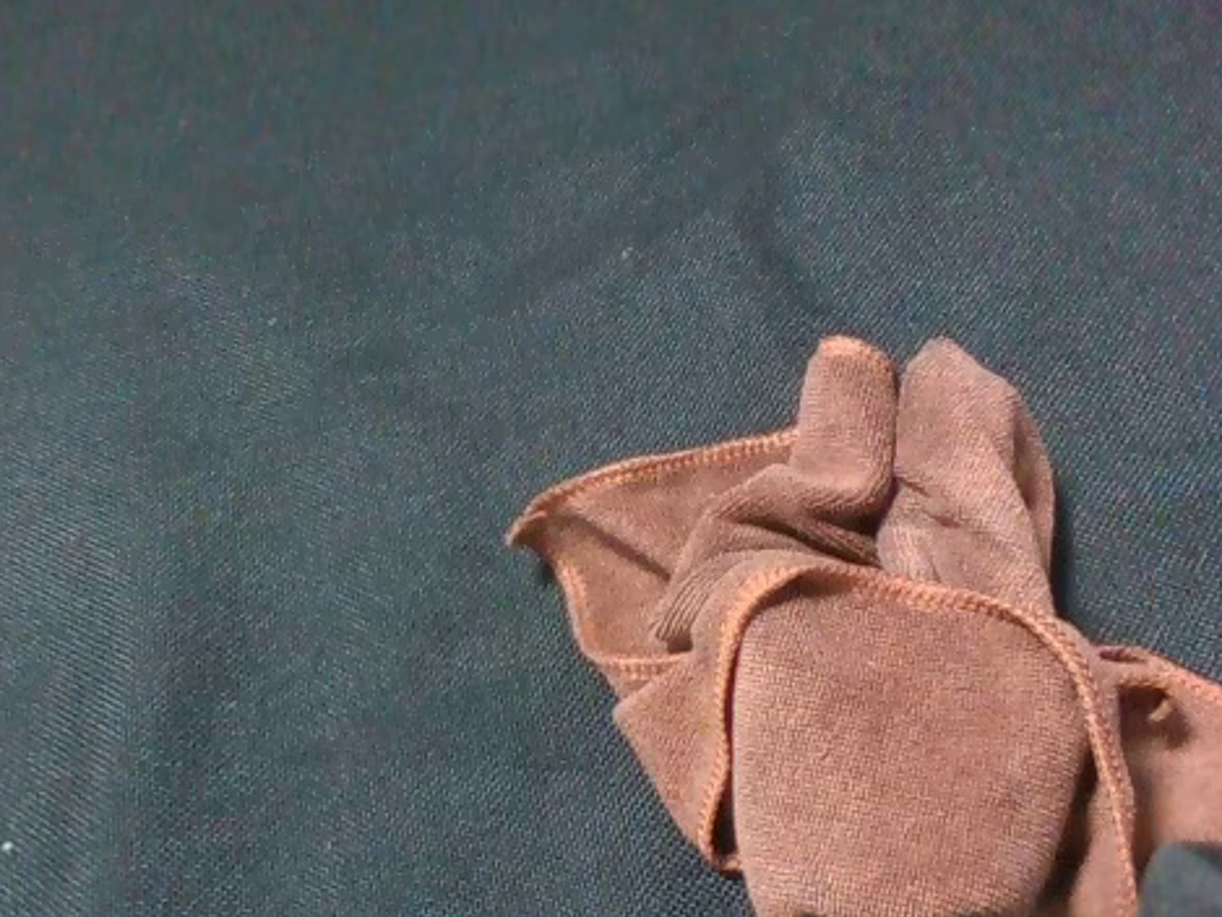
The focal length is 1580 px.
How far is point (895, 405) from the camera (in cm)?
39.0
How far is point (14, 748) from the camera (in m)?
0.424
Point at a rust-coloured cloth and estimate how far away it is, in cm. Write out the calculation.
Pixel: (884, 649)
Edge pixels: (676, 825), (1051, 570)
Size in the image = √((1051 − 676)² + (825 − 570)²) = 453 px
Real size ≈ 10.2 cm
Distance = focal length × real size / size in the image = 1580 × 10.2 / 453 = 35.6 cm
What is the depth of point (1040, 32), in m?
0.501
